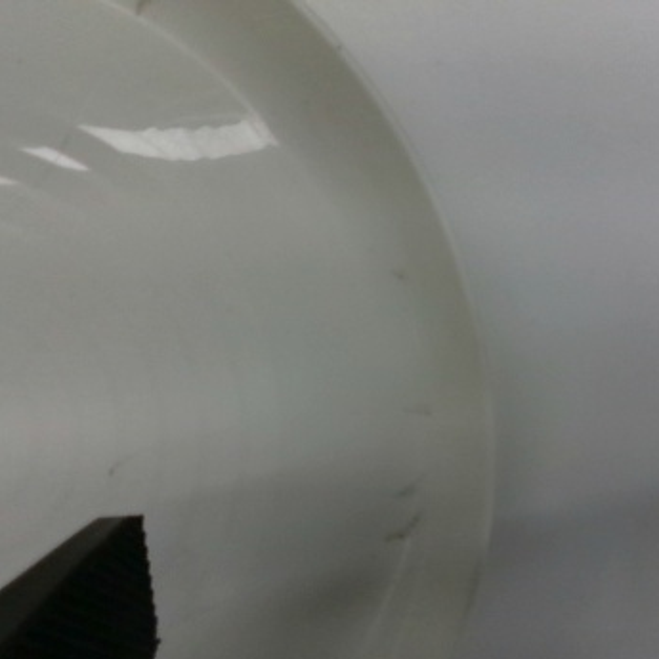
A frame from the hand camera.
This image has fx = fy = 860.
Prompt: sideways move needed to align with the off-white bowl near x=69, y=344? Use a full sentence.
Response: The horizontal offset in the image from the tool tip to the off-white bowl near x=69, y=344 is 6.0 centimeters to the left.

